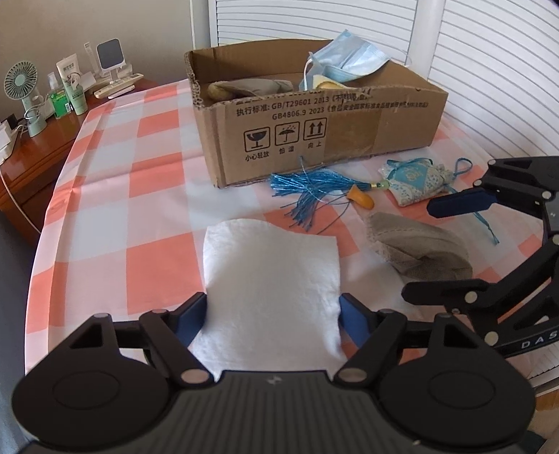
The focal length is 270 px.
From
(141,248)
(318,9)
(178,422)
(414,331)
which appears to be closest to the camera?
(178,422)

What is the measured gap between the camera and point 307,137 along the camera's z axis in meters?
0.210

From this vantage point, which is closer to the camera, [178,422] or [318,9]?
[178,422]

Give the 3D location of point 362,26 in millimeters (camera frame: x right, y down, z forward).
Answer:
(185, -443, 449)

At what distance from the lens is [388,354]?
67 millimetres

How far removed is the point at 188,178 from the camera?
0.233m

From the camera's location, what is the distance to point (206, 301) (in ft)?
0.444

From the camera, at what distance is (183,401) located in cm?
4.8

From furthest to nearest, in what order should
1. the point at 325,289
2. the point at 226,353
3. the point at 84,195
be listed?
the point at 84,195 > the point at 325,289 > the point at 226,353

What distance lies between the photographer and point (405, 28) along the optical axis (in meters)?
0.384

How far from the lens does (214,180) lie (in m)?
0.213

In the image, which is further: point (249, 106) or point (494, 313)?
point (249, 106)

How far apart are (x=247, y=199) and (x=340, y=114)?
10.5 centimetres

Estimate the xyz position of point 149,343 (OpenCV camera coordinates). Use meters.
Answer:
(-0.042, 0.037, 0.074)

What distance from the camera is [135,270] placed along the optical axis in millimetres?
171

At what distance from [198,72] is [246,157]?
9.56 inches

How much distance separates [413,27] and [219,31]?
0.711m

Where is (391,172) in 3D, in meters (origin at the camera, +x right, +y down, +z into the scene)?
(0.102, -0.050, 0.228)

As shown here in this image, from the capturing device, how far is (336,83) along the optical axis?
0.268 meters

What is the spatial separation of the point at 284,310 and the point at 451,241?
123mm

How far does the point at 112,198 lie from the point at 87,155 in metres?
0.107

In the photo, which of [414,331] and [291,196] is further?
[291,196]

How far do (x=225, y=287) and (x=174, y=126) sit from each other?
24.1 cm
